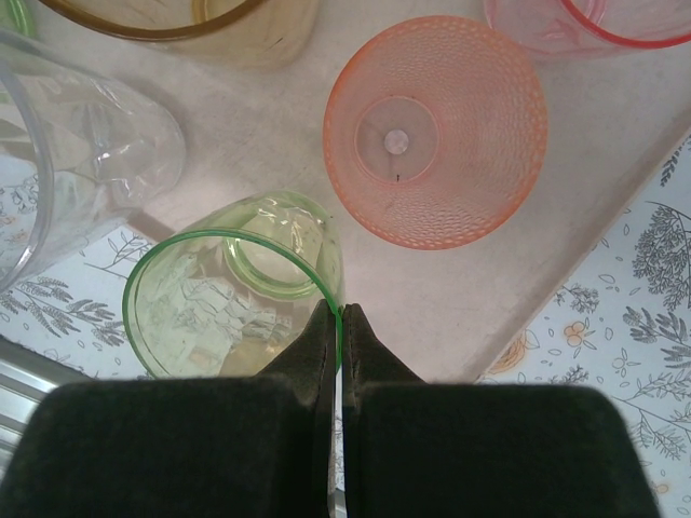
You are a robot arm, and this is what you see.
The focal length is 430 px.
Which is further off, the surface at 515,400 or the surface at 456,292?
(A) the surface at 456,292
(B) the surface at 515,400
Answer:
A
What's the front-to-back distance from the surface at 183,237 to the surface at 620,173, relative to the camera?
(A) 0.113 meters
(B) 0.052 meters
(C) 0.077 meters
Answer:
A
How far into the scene is the surface at 180,183, counting from the camera?
(A) 0.242 meters
(B) 0.443 meters
Answer:
A
Quick one: depth of the surface at 229,145?
(A) 0.236 meters
(B) 0.379 meters
Answer:
A
What's the depth to the surface at 25,24?
(A) 0.136 meters
(B) 0.088 meters
(C) 0.212 meters
Answer:
C
Measure the straight-line distance from the surface at 180,183 to the surface at 620,173.
(A) 0.497 meters
(B) 0.254 meters
Answer:
B
